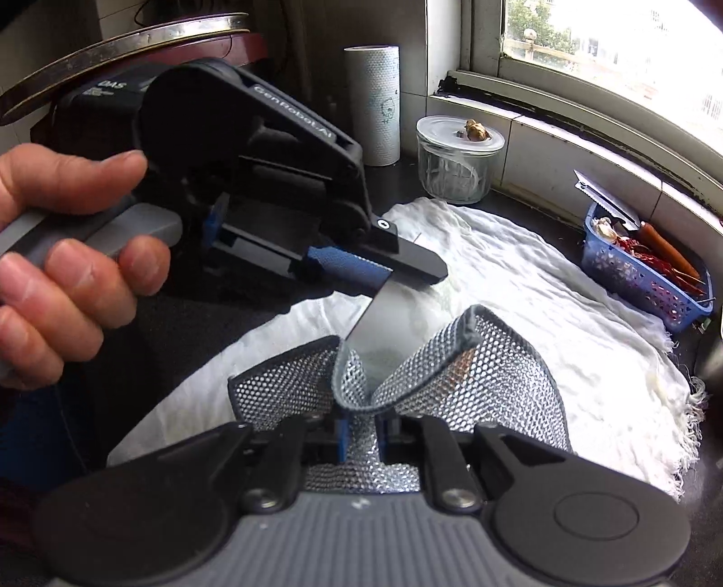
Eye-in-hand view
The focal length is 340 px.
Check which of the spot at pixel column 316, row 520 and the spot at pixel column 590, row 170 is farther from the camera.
I think the spot at pixel column 590, row 170.

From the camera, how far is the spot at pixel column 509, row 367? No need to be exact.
Roughly 131 mm.

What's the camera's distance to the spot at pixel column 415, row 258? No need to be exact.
About 154 mm.

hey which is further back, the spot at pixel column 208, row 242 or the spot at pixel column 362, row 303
The spot at pixel column 362, row 303 is farther.

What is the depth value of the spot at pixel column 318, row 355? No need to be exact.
Close to 145 mm.

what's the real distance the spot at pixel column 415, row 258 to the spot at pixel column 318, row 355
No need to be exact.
Best guess: 63 mm.

